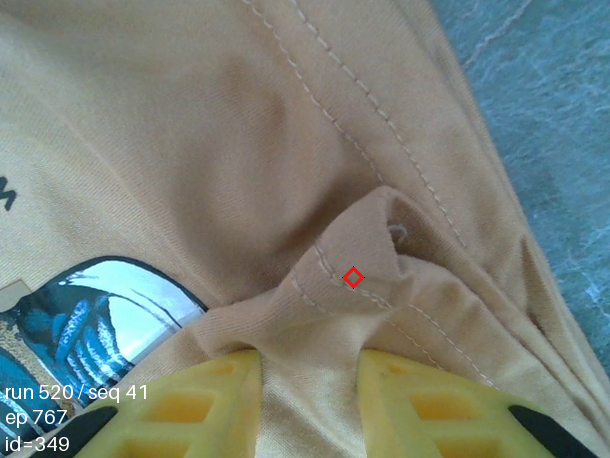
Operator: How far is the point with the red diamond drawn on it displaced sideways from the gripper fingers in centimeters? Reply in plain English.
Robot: For the fingers to line up with the point with the red diamond drawn on it, the hand should shift 0.8 cm right.
